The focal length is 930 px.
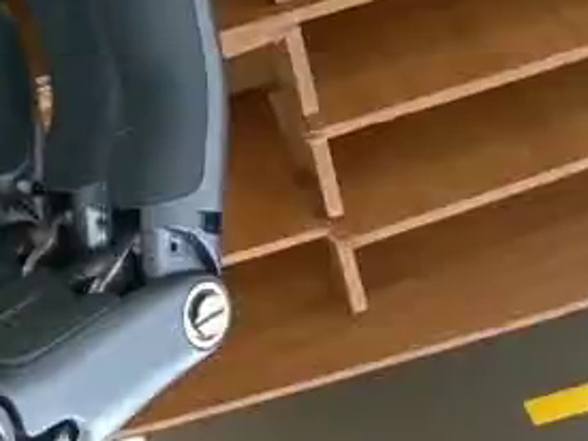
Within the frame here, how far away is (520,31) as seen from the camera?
0.708 ft

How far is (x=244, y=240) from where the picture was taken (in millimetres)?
217

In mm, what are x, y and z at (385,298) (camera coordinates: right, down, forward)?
(21, 19, 238)

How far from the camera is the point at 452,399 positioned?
375mm

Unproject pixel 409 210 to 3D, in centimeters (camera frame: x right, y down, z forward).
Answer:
(2.5, -0.3, 22.0)

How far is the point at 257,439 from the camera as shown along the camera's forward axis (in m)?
0.376

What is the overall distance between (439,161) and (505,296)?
1.42 inches

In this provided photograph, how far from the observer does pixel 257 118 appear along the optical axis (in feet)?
0.800

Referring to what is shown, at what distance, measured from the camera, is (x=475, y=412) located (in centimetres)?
36.7

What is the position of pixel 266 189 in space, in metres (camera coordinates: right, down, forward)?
(-0.008, -0.008, 0.227)

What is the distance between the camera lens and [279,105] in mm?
239

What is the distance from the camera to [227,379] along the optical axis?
22.9 centimetres

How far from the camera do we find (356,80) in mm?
212
